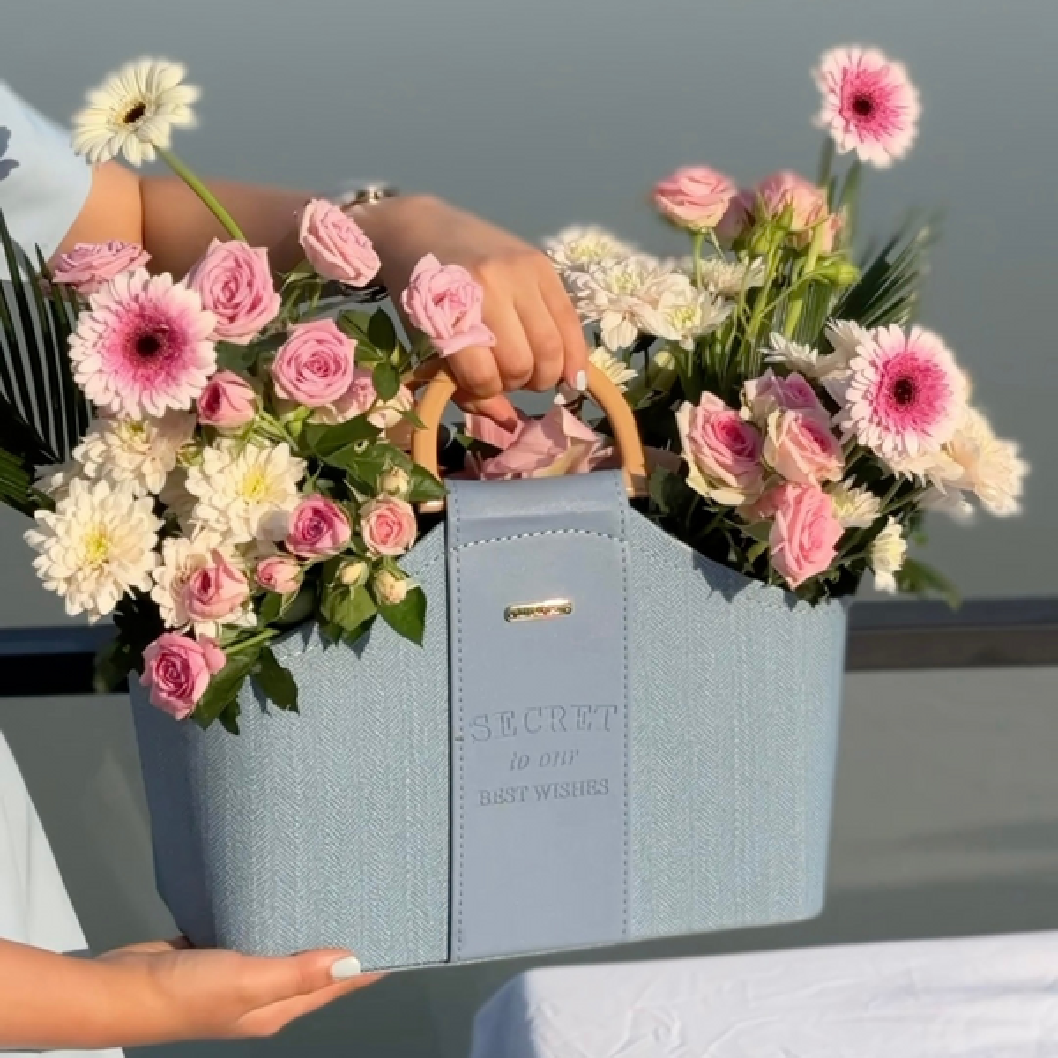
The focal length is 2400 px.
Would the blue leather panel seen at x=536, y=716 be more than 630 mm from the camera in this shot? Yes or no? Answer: yes
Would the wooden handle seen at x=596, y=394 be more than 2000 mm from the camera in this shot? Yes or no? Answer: no
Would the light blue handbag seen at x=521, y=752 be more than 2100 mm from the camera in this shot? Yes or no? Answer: no
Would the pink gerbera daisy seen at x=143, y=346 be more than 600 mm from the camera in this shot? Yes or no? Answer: yes
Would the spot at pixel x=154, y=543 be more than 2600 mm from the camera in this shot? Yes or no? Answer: no
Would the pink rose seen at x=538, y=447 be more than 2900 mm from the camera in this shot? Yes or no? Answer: no
